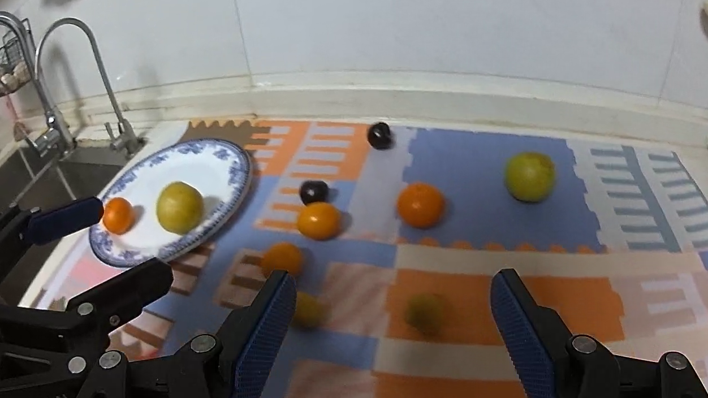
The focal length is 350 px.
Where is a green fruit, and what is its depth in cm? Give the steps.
Pixel: (530, 171)
Opposite edges: (530, 152), (530, 202)
Size in pixels = 202 − 152 = 50 px
True size ≈ 4.5 cm
Distance = focal length × true size ÷ size in pixels = 350 × 4.5 ÷ 50 = 31.5 cm
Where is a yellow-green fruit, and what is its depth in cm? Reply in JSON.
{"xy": [178, 207], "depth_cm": 27.4}
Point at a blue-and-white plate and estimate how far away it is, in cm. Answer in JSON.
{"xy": [216, 169], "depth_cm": 37.2}
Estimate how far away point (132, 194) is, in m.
0.34
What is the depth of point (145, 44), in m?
0.43
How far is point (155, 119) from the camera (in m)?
0.51
